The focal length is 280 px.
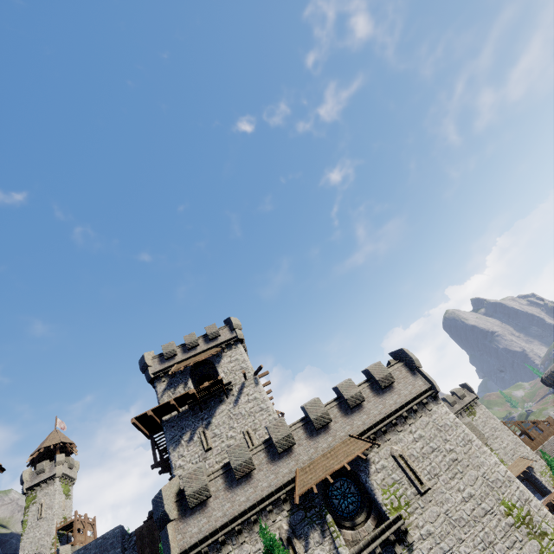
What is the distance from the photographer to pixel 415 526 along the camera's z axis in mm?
15859

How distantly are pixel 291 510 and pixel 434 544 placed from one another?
26.3 feet

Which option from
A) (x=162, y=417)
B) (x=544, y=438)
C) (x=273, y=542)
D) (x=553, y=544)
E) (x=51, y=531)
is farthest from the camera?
(x=544, y=438)

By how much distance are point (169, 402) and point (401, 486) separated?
64.3 feet

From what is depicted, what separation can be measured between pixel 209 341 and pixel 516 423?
58559mm

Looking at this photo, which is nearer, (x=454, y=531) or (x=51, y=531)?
(x=454, y=531)

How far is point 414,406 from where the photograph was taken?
2039cm

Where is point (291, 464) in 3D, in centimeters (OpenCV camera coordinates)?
(93, 1224, 1809)

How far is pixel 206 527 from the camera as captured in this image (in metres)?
16.0

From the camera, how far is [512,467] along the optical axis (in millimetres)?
43625

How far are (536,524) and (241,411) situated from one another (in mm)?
21079

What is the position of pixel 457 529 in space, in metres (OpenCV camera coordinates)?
(10.22, 14.28, 15.68)

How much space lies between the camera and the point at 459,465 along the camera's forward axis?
17875 millimetres

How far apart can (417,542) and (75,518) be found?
56.5 metres

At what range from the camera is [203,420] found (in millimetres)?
26062

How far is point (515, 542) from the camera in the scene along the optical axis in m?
15.2

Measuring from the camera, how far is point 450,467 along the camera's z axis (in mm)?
17797

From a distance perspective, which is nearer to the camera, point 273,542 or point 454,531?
point 273,542

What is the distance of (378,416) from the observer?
19.9 meters

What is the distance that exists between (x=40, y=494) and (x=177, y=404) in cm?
4593

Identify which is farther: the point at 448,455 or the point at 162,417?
the point at 162,417

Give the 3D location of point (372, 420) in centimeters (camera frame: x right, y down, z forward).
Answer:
(683, 1023, 1978)

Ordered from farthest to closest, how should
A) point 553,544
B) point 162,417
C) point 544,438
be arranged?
point 544,438
point 162,417
point 553,544
